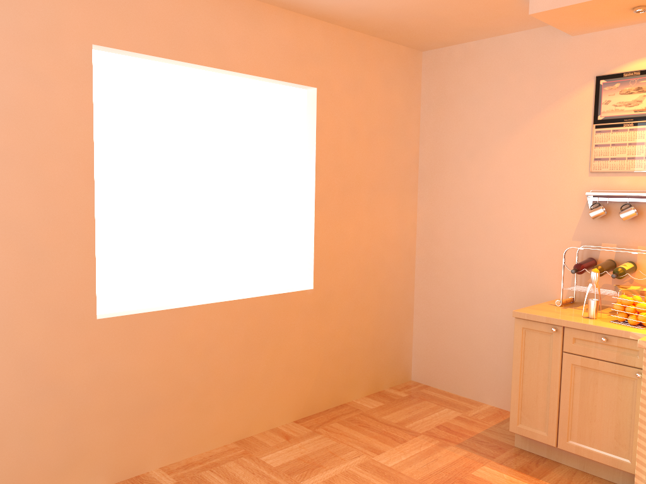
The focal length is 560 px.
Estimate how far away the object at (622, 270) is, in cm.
331.5
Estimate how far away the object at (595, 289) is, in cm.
318.1
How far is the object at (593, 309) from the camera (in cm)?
317.8
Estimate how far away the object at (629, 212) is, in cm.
337.3
